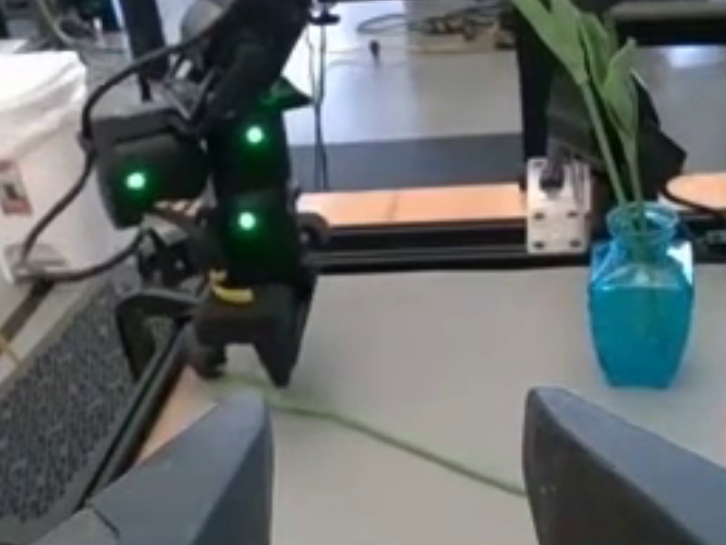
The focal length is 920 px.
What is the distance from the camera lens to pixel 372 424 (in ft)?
2.167

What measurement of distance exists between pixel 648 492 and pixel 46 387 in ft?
4.108

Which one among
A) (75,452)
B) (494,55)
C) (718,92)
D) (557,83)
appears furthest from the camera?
(494,55)

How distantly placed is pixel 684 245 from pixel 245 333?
30.8 cm

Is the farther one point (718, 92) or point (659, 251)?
point (718, 92)

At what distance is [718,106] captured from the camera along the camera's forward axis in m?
2.980

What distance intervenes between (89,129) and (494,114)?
270.9 centimetres

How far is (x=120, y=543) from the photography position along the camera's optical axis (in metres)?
0.067

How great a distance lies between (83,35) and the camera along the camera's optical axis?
4.489 meters

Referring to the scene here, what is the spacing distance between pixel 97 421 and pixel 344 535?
0.666 meters

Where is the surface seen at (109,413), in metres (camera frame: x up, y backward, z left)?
(-0.181, -1.162, 0.327)

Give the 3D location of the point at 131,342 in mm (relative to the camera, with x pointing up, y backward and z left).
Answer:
(-61, -797, 204)

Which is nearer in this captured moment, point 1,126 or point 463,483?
point 463,483

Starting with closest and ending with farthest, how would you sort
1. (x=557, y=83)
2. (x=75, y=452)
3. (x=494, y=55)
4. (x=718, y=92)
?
(x=557, y=83) → (x=75, y=452) → (x=718, y=92) → (x=494, y=55)

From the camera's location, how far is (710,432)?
24.11 inches

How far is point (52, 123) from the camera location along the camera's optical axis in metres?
2.371

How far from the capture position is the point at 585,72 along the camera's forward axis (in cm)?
69.1

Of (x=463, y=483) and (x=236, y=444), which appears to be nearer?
(x=236, y=444)

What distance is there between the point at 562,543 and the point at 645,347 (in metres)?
0.581

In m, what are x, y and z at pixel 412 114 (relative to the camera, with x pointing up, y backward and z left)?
(0.558, -3.290, -0.172)

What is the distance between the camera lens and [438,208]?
91.7cm

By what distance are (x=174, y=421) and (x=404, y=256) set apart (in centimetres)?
26.8

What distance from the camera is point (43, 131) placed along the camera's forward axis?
2.366 m
